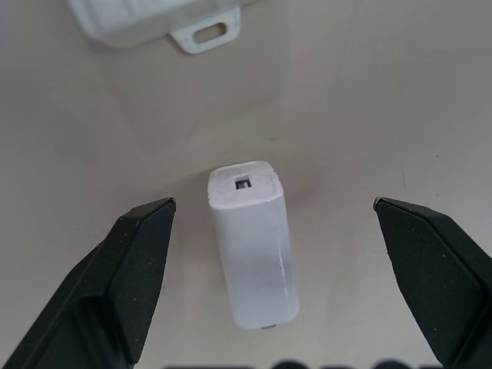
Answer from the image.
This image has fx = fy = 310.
the small white rectangular plastic charger at x=252, y=242 width across	0.022 m.
the small white rectangular plastic charger at x=252, y=242 major axis length	0.056 m.
